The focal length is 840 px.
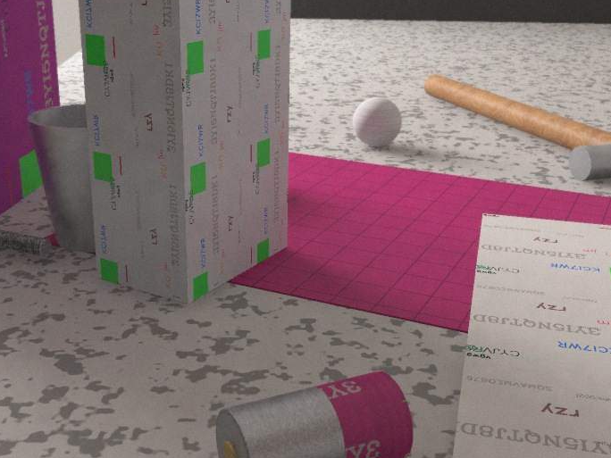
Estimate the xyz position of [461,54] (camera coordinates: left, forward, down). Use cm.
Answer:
(-23.6, 127.5, -26.3)

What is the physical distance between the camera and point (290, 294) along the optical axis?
443mm

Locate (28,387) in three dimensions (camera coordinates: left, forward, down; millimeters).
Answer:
(115, 352, 66)

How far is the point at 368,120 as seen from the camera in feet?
2.355

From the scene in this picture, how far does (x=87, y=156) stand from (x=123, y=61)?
8.1 cm

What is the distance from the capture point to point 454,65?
117.7 centimetres

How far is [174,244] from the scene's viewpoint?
0.420 m

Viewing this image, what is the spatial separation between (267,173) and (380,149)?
0.918 ft

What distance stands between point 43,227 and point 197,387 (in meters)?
0.225

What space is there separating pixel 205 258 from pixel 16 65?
0.227 m

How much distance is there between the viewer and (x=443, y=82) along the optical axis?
0.921 meters

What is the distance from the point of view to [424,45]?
4.491 feet

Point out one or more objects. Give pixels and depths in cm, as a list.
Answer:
- battery (313, 436): 27.7 cm
- hammer (559, 133): 73.9 cm
- ball (377, 121): 71.6 cm

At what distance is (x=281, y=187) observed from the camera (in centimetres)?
48.6

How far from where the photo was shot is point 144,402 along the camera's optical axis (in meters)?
0.343
